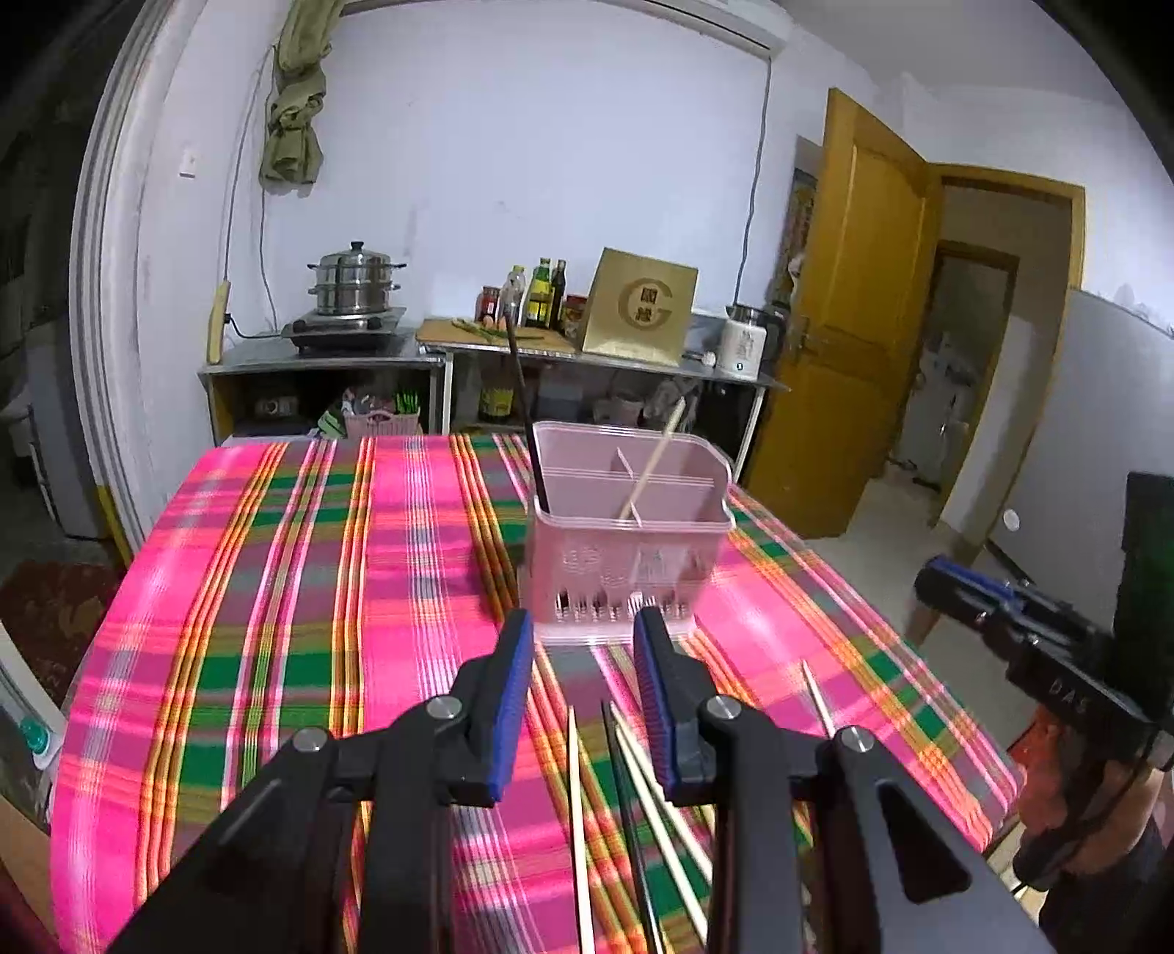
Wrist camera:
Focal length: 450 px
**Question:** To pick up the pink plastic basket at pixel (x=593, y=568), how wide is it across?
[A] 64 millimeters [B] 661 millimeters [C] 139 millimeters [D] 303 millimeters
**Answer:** [C] 139 millimeters

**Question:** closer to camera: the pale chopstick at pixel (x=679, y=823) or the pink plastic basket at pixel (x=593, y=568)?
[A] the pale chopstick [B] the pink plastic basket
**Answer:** [A] the pale chopstick

